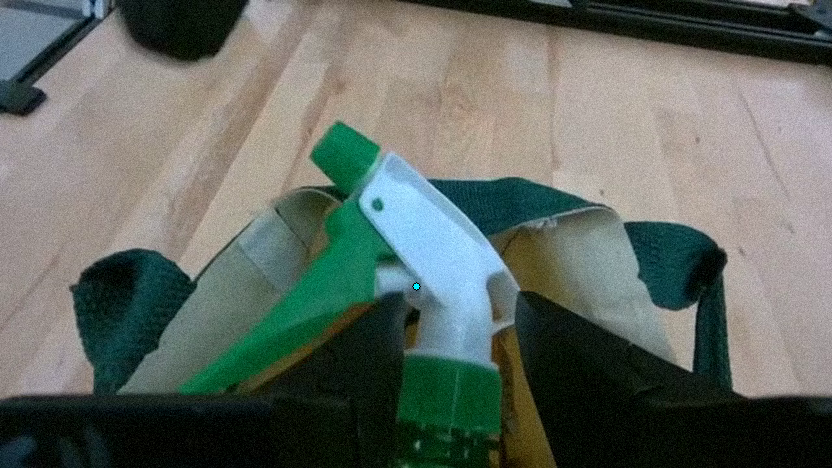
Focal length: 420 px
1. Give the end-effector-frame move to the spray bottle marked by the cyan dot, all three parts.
left by 1.1 cm, then up by 0.6 cm, then forward by 0.1 cm
